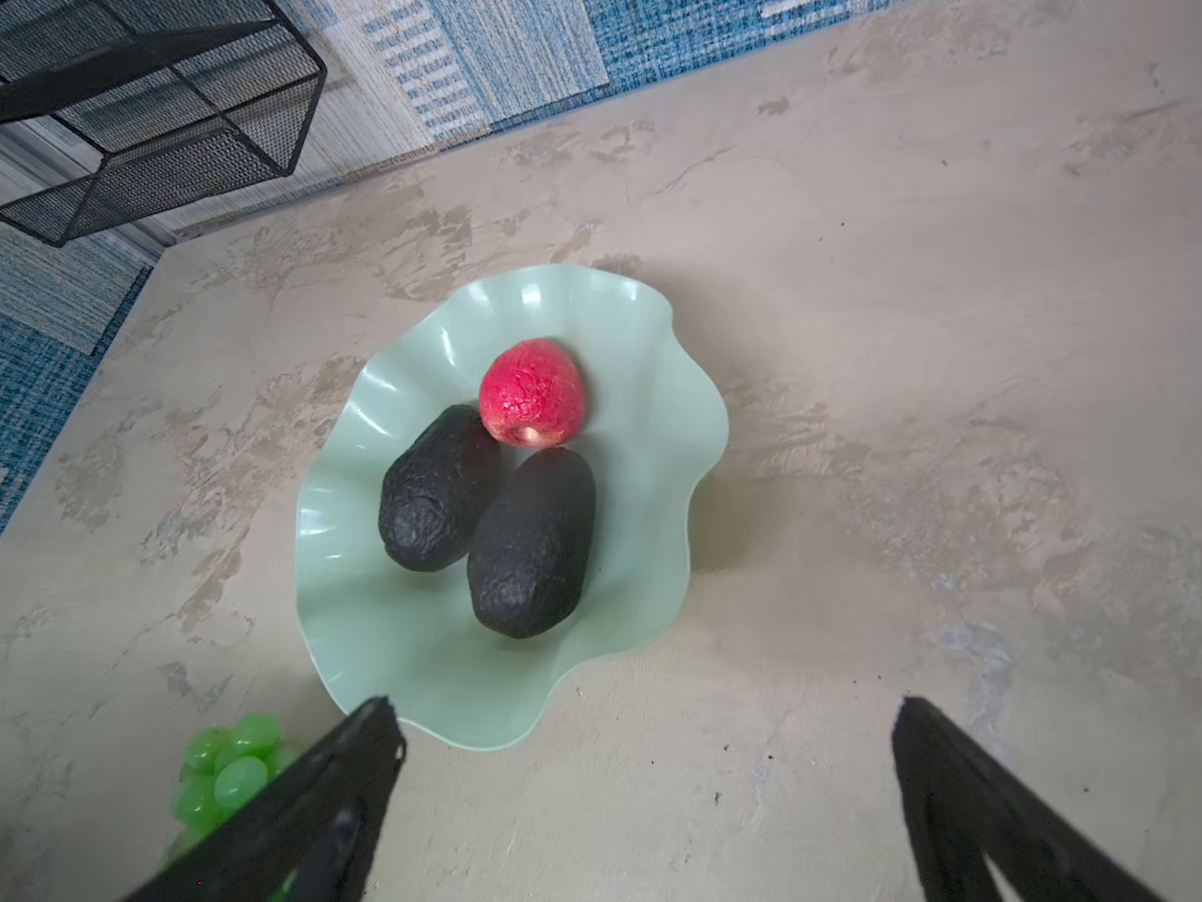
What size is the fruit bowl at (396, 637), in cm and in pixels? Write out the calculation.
Actual size ≈ 21.7 cm
Opposite edges: (439, 738), (568, 265)
Apparent size = √((568 - 439)² + (738 - 265)²) = 490 px
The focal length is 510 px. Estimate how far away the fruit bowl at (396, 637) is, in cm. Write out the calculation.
Distance = focal length × actual size / apparent size = 510 × 21.7 / 490 = 22.6 cm
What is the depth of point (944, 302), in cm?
27.1
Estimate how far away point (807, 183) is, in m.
0.34
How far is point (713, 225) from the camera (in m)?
0.35
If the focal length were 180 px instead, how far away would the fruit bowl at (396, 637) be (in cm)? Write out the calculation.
Distance = focal length × actual size / apparent size = 180 × 21.7 / 490 = 8.0 cm
